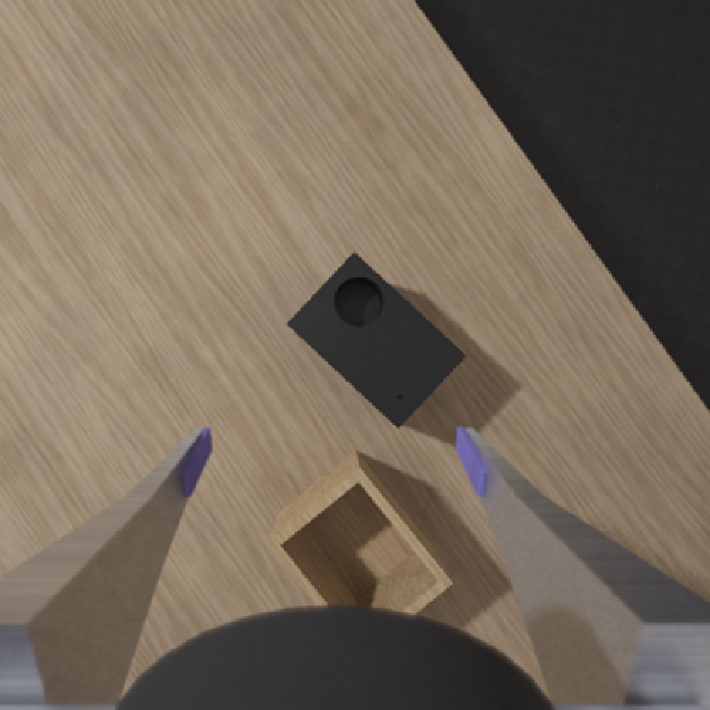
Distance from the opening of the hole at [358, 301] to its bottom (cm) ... 2.7 centimetres
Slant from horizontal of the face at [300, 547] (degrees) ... 90 degrees
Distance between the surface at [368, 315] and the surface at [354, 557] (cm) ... 20.2 centimetres
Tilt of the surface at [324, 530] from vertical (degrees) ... 90 degrees
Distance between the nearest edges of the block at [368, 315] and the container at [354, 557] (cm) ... 3.8 centimetres
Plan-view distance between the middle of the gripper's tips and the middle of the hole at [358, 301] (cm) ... 7.1 centimetres
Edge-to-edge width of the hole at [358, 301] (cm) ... 3.5 centimetres
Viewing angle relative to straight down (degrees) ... 3 degrees
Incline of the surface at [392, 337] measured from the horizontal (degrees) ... 0 degrees
